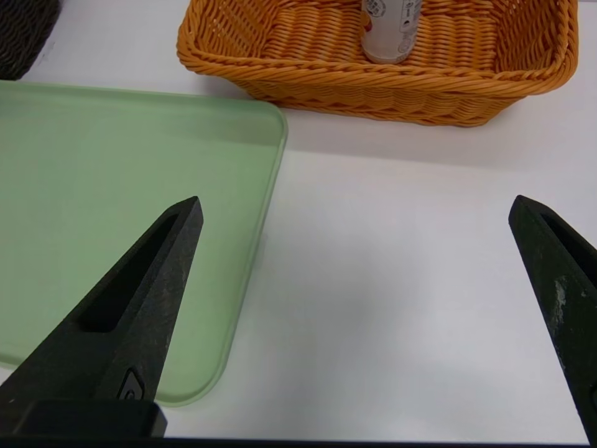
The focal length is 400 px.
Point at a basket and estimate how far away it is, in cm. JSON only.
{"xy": [492, 56], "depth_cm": 37.6}
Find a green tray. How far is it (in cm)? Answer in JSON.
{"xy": [58, 163], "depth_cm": 39.1}
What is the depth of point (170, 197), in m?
0.361
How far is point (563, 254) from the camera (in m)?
0.091
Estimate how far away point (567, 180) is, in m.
0.333
